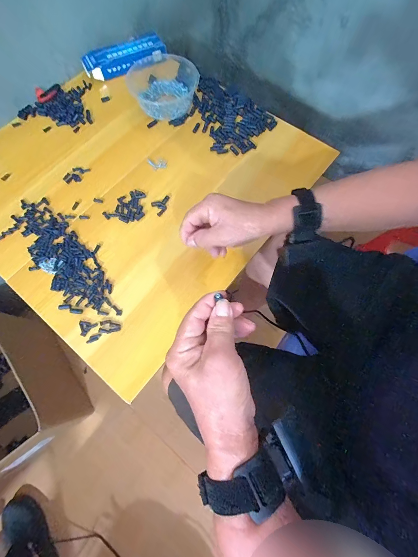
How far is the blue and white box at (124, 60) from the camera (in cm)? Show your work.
Opposite edges: (84, 70), (164, 44)
True size ≈ 19.0 cm
Size in pixels = √((164 − 84)² + (70 − 44)²) = 84 px
Focal length ≈ 260 px
Distance from the camera = focal length × true size ÷ size in pixels = 260 × 19.0 ÷ 84 = 58.8 cm
